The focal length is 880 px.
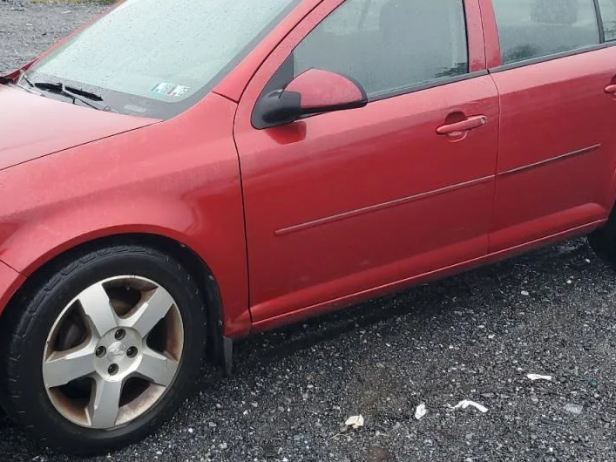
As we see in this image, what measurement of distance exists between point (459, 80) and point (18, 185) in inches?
73.5

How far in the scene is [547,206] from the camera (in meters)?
4.04

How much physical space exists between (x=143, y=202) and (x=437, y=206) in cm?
132

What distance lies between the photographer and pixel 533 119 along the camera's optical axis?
3804mm

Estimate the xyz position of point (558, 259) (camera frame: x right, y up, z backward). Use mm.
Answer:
(1346, -152, -4897)

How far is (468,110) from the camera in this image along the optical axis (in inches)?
141

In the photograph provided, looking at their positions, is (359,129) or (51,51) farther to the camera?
(51,51)

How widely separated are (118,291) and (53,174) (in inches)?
17.5

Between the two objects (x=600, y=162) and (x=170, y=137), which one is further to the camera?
(x=600, y=162)

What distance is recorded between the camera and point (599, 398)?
343 centimetres

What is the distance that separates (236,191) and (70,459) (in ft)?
3.50

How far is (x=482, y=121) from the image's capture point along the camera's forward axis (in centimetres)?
363

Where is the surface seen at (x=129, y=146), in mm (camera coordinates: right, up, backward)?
(-588, 280, -2844)

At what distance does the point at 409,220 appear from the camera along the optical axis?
11.6 ft

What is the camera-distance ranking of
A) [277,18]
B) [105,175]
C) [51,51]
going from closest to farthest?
[105,175]
[277,18]
[51,51]

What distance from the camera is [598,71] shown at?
405cm

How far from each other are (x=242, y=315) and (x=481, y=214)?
1.20 m

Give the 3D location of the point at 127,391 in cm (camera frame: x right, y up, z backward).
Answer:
(-62, -55, -297)

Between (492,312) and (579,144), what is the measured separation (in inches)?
33.7

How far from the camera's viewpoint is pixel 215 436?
122 inches

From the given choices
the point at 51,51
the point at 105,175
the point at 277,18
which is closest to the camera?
the point at 105,175

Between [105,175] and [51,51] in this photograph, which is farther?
[51,51]

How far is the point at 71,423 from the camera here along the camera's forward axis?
110 inches
